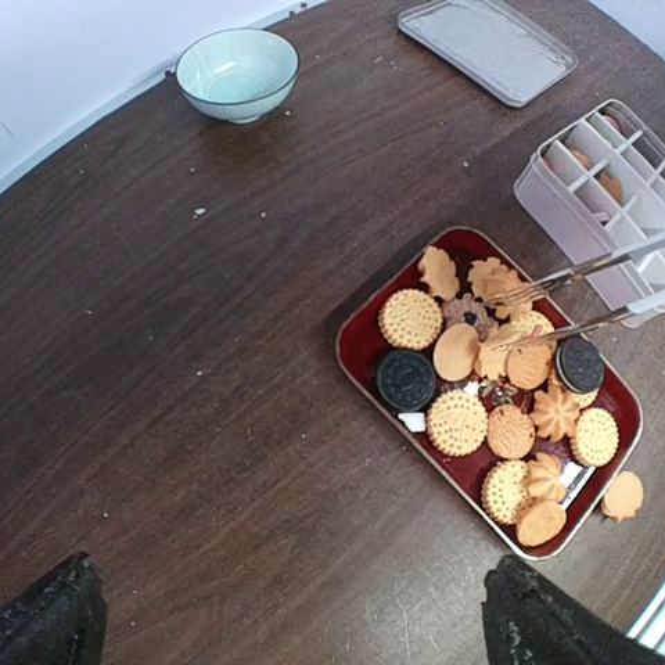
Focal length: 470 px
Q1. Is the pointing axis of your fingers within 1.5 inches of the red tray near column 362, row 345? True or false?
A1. false

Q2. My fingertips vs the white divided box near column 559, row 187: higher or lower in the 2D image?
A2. lower

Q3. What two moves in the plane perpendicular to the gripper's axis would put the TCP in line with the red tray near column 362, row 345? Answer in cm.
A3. right by 5.1 centimetres, down by 5.6 centimetres

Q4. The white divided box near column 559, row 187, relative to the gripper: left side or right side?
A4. right

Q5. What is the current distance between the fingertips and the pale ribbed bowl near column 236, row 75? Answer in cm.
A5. roughly 44.8 centimetres

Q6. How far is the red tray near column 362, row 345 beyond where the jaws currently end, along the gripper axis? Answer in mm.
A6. roughly 255 millimetres

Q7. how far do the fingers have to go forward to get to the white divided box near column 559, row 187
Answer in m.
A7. roughly 0.299 metres

